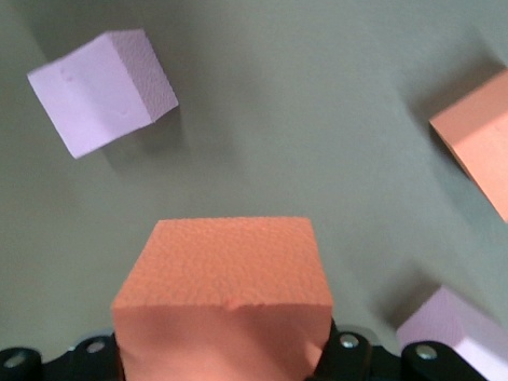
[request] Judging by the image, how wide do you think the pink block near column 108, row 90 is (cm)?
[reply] about 8.1cm
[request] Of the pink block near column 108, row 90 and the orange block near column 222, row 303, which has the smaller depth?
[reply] the orange block
